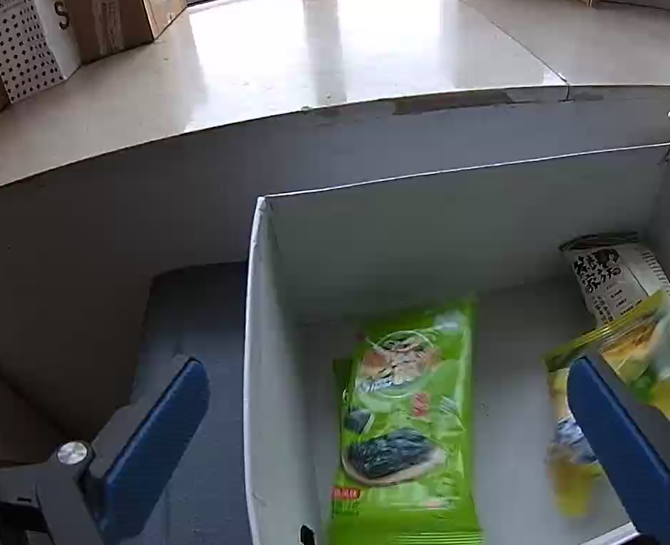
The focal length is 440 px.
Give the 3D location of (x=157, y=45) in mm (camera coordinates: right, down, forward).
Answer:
(-252, -297, 498)

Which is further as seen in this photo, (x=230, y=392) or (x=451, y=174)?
(x=230, y=392)

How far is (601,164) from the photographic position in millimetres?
237

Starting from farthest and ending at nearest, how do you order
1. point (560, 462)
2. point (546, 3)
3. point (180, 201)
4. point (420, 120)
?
point (546, 3)
point (180, 201)
point (420, 120)
point (560, 462)

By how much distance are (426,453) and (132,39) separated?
609 millimetres

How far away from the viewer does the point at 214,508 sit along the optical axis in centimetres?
24.1

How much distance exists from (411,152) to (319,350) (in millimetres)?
161

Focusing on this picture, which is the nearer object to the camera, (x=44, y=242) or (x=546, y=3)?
(x=44, y=242)

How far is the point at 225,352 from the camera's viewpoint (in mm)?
322

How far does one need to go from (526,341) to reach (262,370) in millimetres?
191

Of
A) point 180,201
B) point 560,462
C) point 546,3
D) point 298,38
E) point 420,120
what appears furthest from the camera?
point 546,3

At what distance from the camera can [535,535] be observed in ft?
0.642

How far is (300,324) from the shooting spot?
1.031 feet

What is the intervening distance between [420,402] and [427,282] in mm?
90

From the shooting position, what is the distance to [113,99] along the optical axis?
1.242 ft

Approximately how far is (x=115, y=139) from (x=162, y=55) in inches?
8.30

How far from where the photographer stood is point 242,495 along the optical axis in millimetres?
245

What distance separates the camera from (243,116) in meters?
0.297

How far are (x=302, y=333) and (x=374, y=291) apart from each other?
0.062 m

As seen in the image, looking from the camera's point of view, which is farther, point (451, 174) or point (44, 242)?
point (44, 242)

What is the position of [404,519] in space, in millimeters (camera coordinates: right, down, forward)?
(31, 127, 196)

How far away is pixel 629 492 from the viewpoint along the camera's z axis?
0.067m

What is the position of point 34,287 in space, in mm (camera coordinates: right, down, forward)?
(-326, 25, 389)
